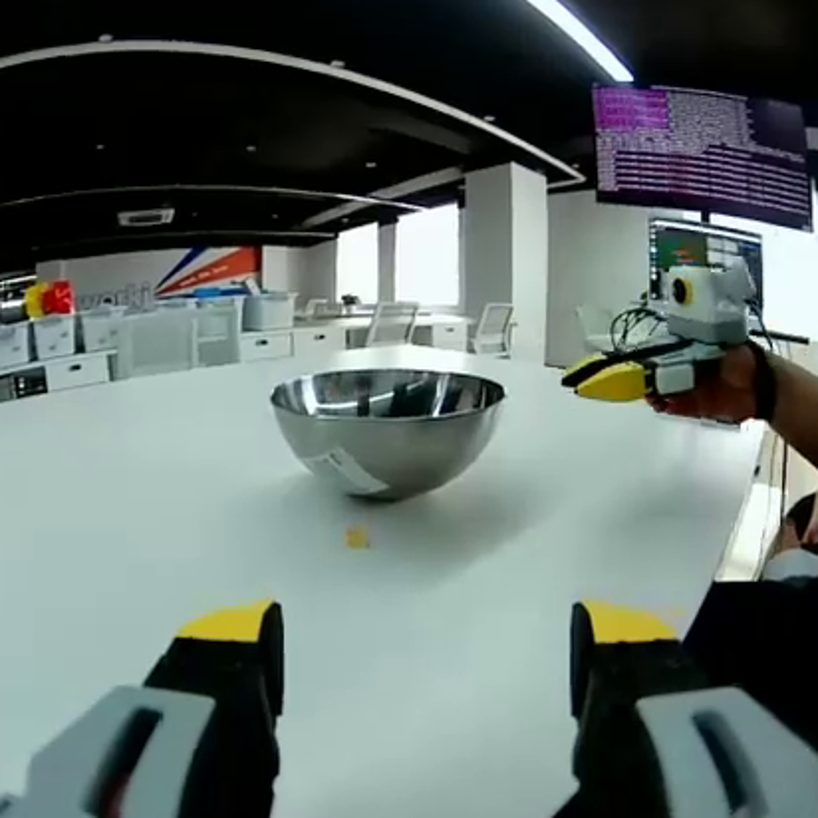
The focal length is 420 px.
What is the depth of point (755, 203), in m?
0.71
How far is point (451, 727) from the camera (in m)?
0.14
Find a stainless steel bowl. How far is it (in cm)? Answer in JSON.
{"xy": [386, 429], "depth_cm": 27.3}
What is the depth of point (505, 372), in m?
0.99
